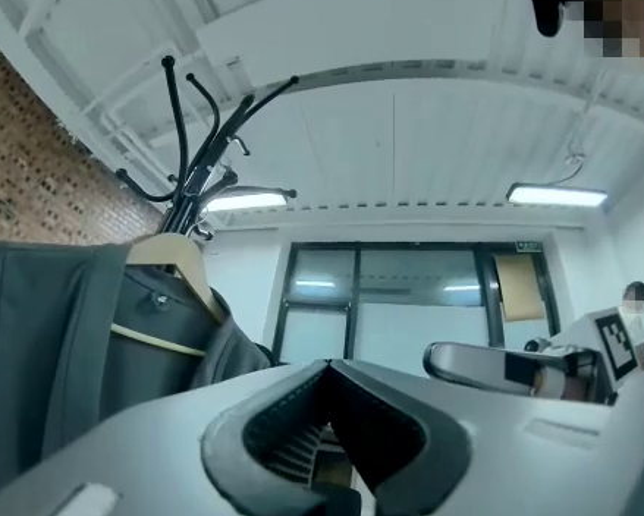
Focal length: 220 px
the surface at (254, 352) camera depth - 14in.
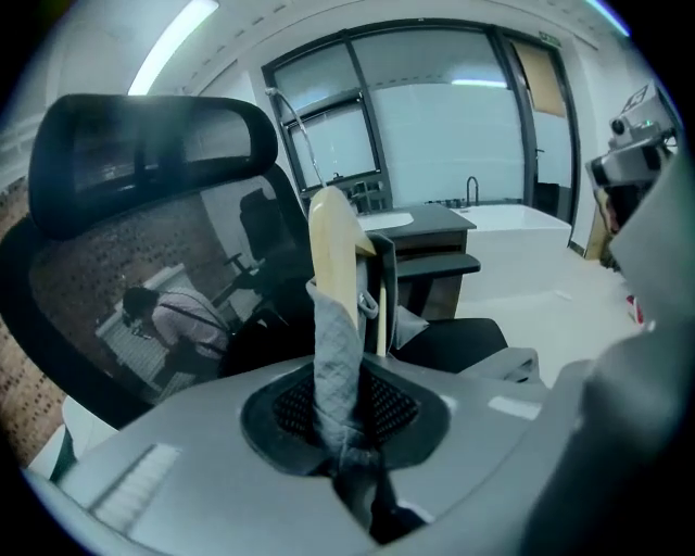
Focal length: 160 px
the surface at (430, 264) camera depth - 16in.
